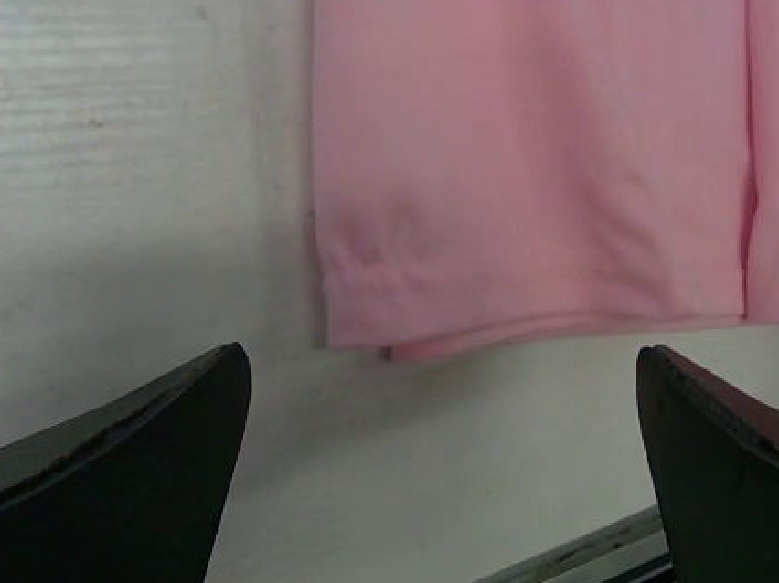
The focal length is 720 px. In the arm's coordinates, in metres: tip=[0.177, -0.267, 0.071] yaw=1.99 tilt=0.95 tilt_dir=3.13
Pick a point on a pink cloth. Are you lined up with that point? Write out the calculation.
Pink cloth: pixel (608, 50)
Going straight down, the gripper lands at: (371, 336)
Offset right in the picture ≈ 0.081 m
Offset up in the picture ≈ 0.084 m
Picture right, in the arm's axes = (cos(yaw), sin(yaw)) = (cos(1.99), sin(1.99)) = (-0.407, 0.913)
Picture up, in the arm's axes = (-sin(yaw), cos(yaw)) = (-0.913, -0.407)
Move = offset right × picture right + offset up × picture up = 0.081 × (-0.407, 0.913) + 0.084 × (-0.913, -0.407) = (-0.110, 0.040) m
Goal = tip + move = (0.177, -0.267) + (-0.110, 0.040) = (0.067, -0.227) m
Length of the move = √((-0.110)² + 0.040²) = 0.117 m
Lined up (within 0.02 m)? 0.117 ≥ 0.02, so no
